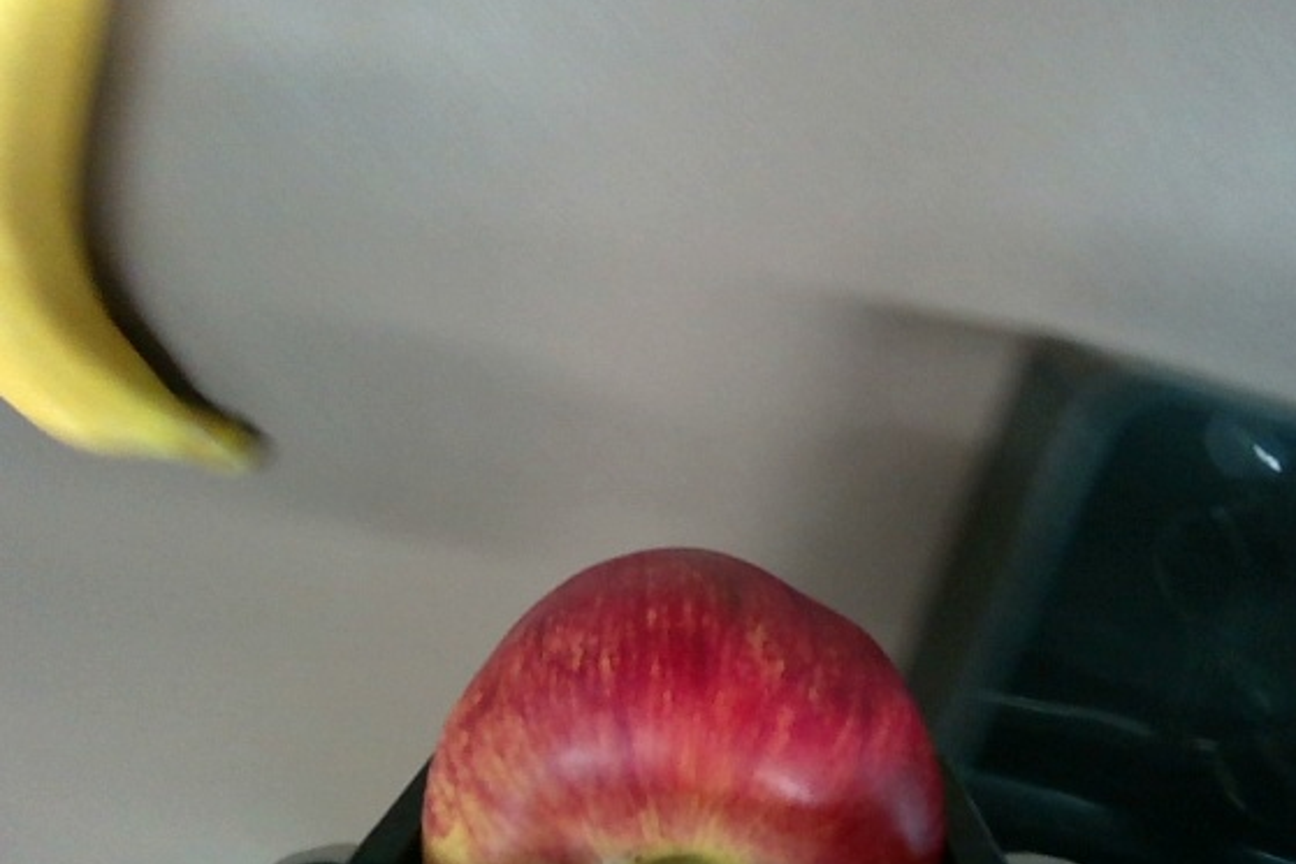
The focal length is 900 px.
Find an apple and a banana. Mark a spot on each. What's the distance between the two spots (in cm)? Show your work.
Apple: pixel (682, 807), depth ≈ 10.5 cm
Banana: pixel (75, 374), depth ≈ 28.7 cm
Gap in the image plane ≈ 22.2 cm
Depth gap = 28.7 − 10.5 = 18.2 cm
Distance = √(gap in the image plane² + depth gap²) = √(22.2² + 18.2²) = 28.7 cm
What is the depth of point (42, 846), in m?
0.399
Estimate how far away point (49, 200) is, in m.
0.280
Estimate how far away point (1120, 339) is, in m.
0.278
